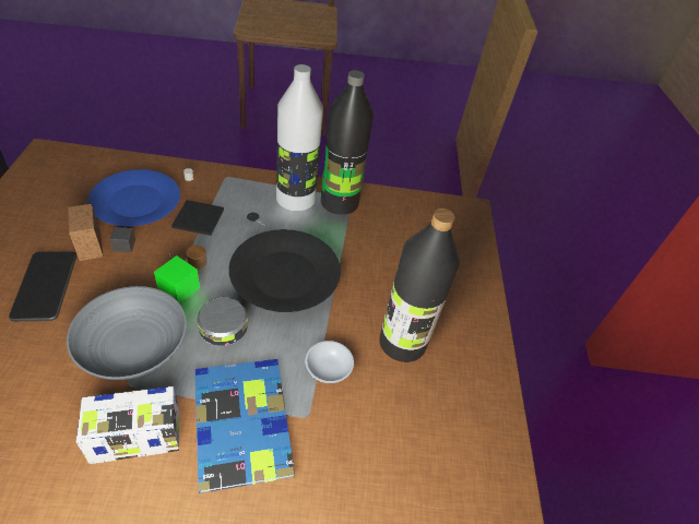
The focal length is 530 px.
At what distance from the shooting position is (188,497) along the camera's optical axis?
0.75 m

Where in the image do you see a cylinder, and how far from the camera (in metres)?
(197, 257), 1.013 metres

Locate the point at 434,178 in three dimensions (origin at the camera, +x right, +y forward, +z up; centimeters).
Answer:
(39.1, 245.9, 38.6)

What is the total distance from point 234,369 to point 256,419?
0.321ft

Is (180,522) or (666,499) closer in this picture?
(180,522)

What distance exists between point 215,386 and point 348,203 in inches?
19.67

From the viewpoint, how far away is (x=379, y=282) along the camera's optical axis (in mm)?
1065

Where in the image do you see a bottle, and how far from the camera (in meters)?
(346,146), 1.053 meters

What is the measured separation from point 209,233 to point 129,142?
154.5cm

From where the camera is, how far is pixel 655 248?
7.547 feet

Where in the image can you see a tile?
(198,217)

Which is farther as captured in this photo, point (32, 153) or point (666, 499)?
point (666, 499)

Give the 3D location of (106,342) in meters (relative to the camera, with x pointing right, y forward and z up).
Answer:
(-0.408, 0.895, -0.135)

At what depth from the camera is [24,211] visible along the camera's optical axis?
108.7cm

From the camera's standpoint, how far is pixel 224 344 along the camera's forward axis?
0.91 metres

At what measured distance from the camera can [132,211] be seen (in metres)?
1.12

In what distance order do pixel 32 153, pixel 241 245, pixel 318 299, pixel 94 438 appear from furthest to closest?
pixel 32 153
pixel 241 245
pixel 318 299
pixel 94 438

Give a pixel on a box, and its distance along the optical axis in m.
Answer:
[129,425], 0.734 m

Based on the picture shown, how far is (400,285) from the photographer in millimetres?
827

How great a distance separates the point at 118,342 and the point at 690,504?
162.1cm

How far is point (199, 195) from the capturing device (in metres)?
1.18
